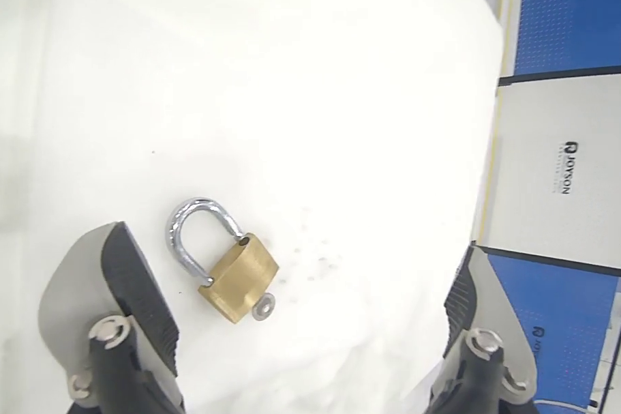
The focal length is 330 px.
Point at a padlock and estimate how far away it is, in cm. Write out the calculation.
Position in the image: (234, 286)
Edge pixels: (200, 284), (251, 233)
Size in pixels = √((251 − 200)² + (284 − 233)²) = 72 px
True size ≈ 4.1 cm
Distance from the camera = focal length × true size ÷ size in pixels = 330 × 4.1 ÷ 72 = 18.8 cm
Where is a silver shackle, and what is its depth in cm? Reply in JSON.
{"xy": [192, 206], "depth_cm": 16.8}
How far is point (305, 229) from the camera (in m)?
0.241
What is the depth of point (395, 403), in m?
0.490
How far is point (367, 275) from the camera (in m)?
0.325
